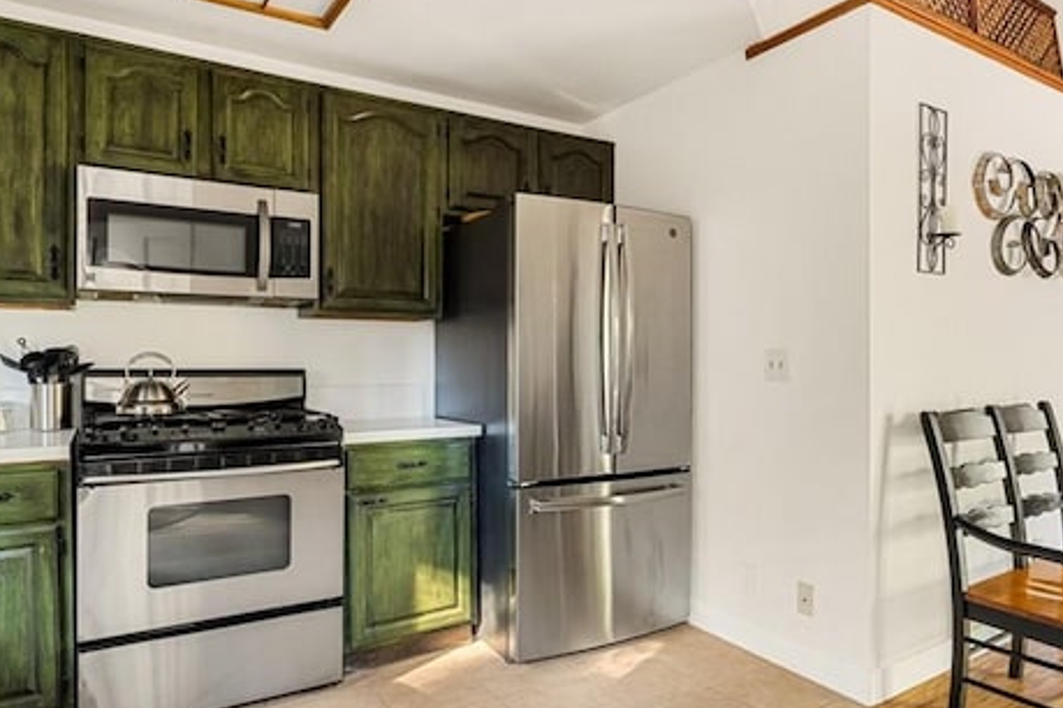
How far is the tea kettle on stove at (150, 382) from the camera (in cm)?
277.5
